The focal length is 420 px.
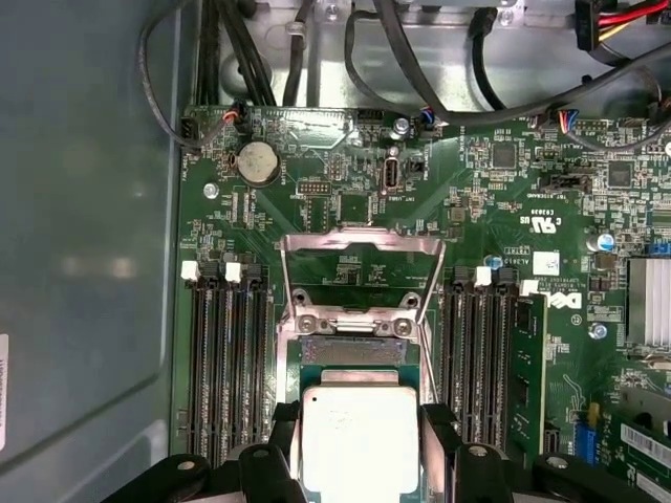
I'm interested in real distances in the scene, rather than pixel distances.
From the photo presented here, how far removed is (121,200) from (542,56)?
0.222 meters

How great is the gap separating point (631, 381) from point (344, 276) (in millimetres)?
152

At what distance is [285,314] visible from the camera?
205 millimetres

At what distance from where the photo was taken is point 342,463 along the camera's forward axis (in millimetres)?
147

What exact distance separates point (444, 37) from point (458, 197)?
0.297 feet

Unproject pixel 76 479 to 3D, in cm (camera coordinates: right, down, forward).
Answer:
(-8.7, 7.5, 13.8)

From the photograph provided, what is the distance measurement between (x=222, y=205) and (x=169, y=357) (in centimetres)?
8.0

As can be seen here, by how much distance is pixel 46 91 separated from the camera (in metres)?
0.117

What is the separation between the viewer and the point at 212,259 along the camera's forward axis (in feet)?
0.683

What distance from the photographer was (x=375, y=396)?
0.149 m

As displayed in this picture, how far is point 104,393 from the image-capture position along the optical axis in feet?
0.501

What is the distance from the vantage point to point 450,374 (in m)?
0.203

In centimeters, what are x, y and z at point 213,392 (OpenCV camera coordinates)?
(-6.1, 6.7, 20.5)

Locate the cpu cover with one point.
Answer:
[363,243]

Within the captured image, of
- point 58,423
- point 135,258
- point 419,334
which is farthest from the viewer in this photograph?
point 419,334

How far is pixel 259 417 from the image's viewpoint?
204mm

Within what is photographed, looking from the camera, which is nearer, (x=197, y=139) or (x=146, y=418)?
(x=146, y=418)

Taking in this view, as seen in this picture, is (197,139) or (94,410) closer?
(94,410)
